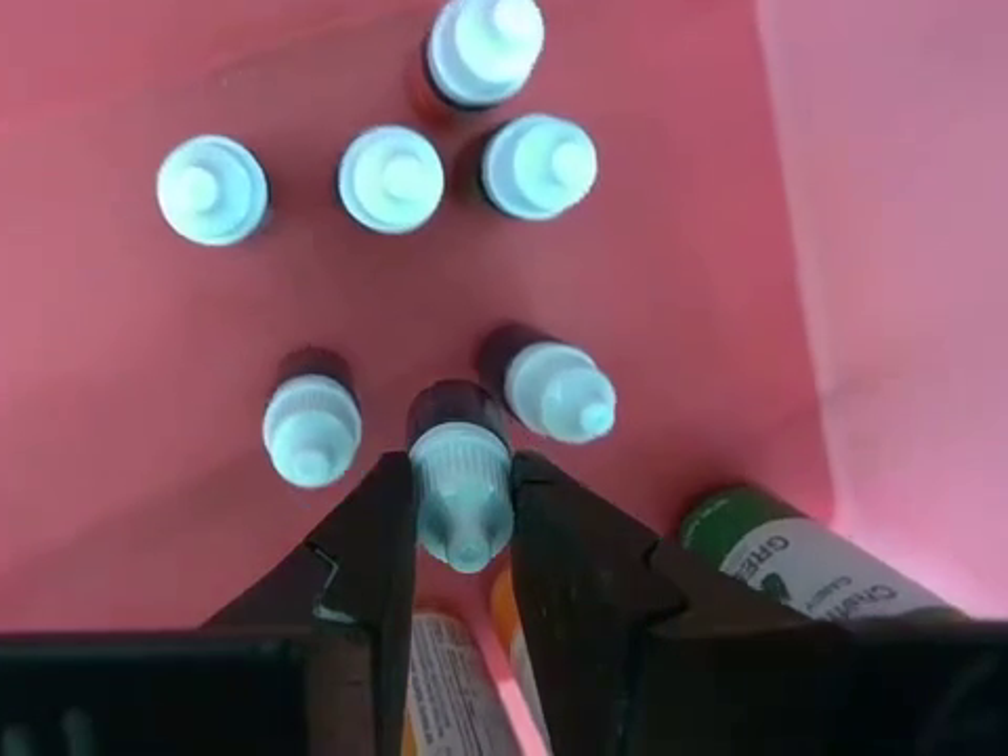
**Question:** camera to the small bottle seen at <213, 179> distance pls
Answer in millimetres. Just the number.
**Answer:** 101

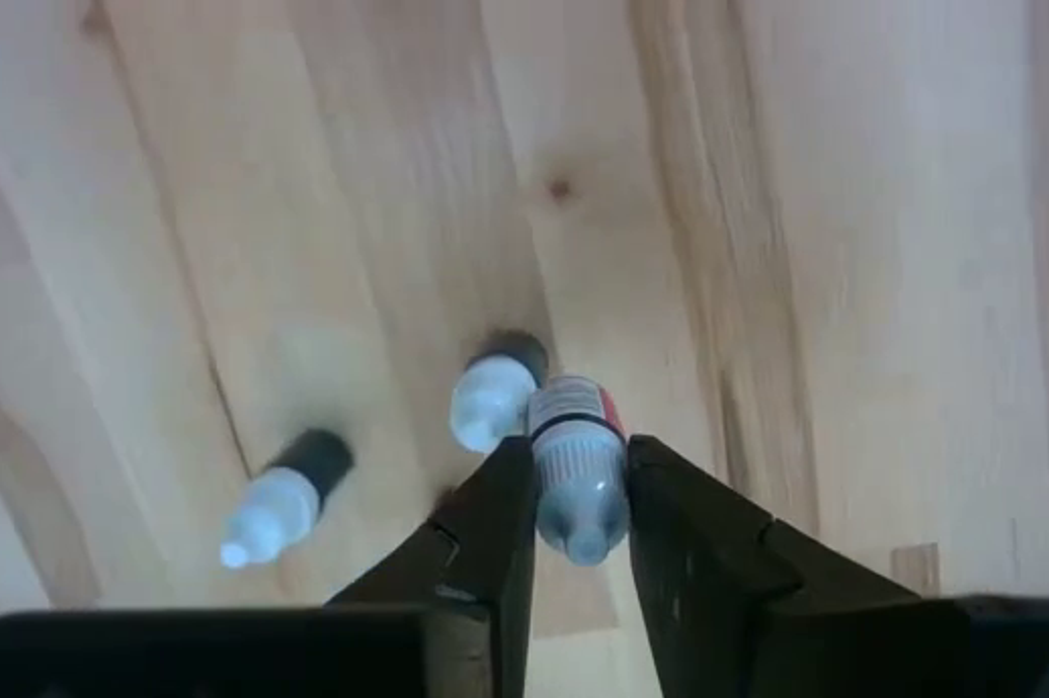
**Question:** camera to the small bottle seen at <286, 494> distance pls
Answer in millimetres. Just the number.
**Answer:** 152

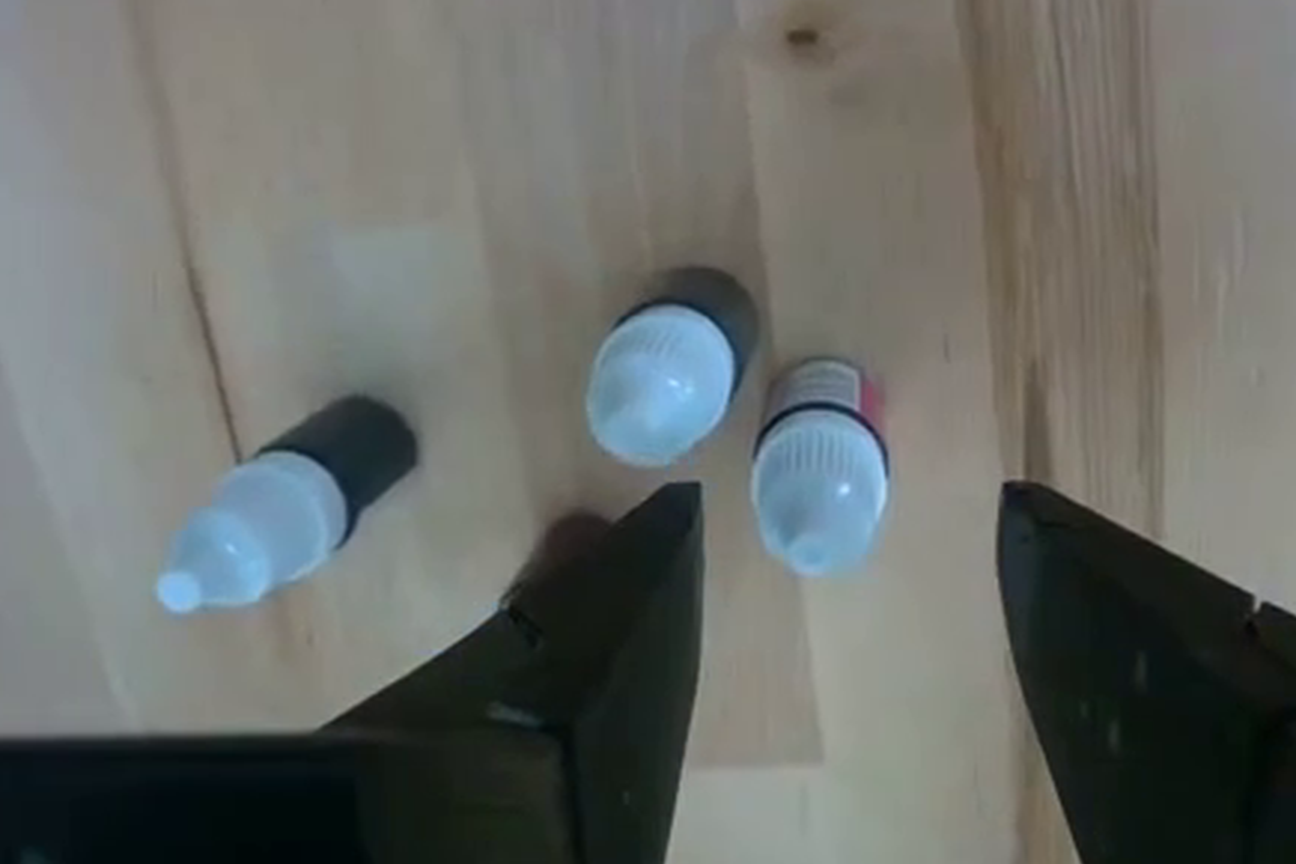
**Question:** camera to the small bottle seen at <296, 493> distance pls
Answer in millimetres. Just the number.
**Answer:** 133

